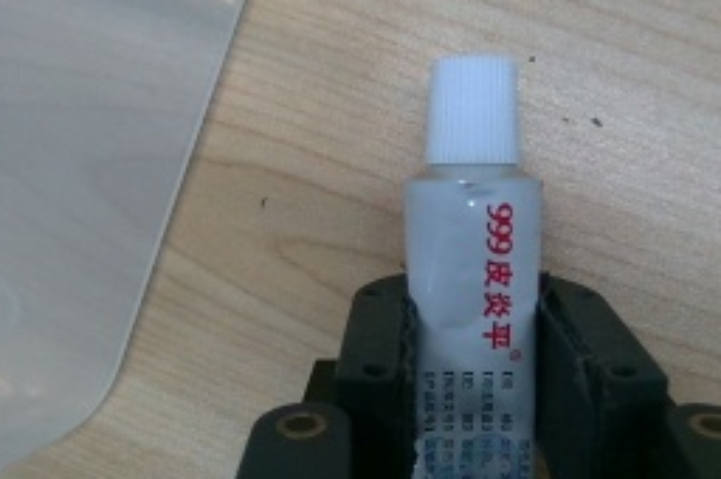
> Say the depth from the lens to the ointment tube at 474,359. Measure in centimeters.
Roughly 8.5 cm.
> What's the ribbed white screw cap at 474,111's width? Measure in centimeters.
Roughly 1.2 cm.
